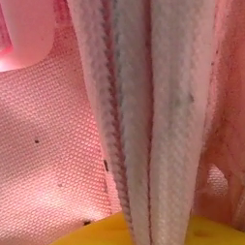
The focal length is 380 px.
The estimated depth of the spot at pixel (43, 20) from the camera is 7.9 centimetres.
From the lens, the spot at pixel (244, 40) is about 7.4 centimetres away.
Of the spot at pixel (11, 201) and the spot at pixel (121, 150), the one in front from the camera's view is the spot at pixel (121, 150).
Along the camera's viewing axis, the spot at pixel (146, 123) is 6.2 centimetres out.
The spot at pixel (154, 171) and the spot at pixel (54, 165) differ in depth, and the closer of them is the spot at pixel (154, 171).
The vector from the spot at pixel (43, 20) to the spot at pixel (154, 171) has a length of 3.9 centimetres.
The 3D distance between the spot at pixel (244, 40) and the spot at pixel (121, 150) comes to 3.4 centimetres.
